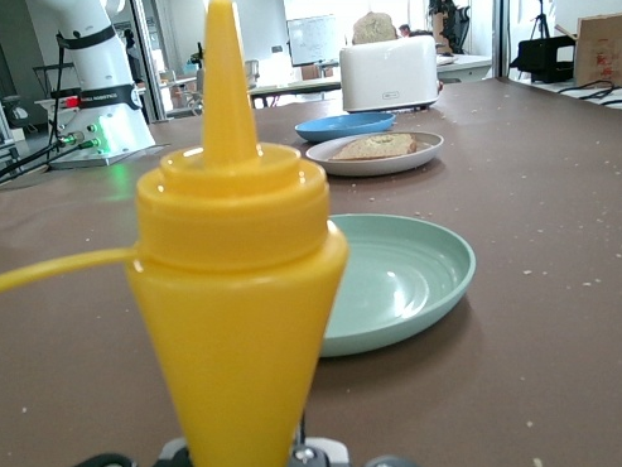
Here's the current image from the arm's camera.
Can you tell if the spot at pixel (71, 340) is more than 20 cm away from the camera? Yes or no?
Yes

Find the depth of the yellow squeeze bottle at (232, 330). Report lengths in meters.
Maybe 0.087 m.

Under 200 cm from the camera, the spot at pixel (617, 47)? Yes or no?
Yes

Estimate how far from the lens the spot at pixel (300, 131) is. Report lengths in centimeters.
The camera is 93.5 cm from the spot at pixel (300, 131).

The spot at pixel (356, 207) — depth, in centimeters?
54.4 cm.

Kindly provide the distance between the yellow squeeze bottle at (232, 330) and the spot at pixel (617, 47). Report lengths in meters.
Approximately 1.370 m.

